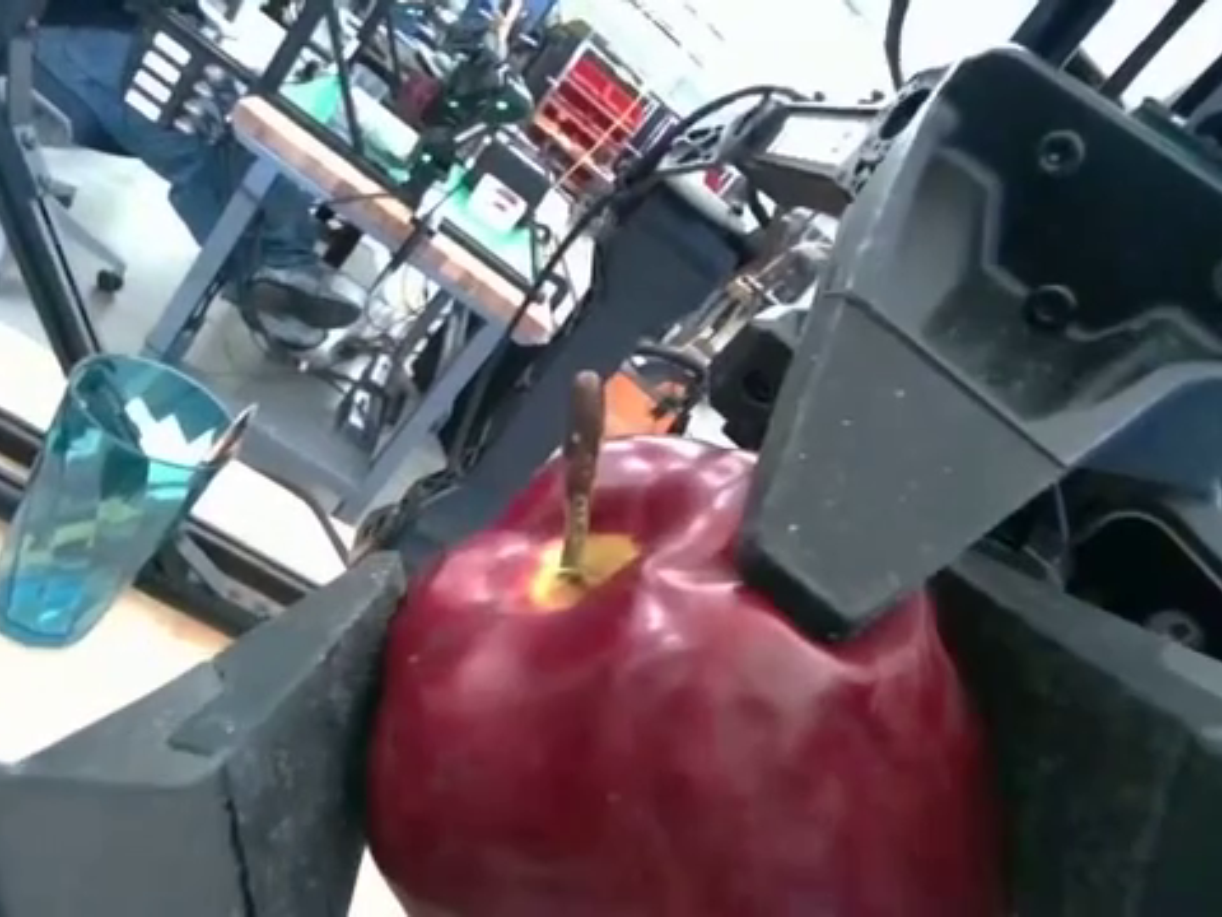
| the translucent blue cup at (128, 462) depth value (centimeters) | 40 |
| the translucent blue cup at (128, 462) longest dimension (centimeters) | 17 |
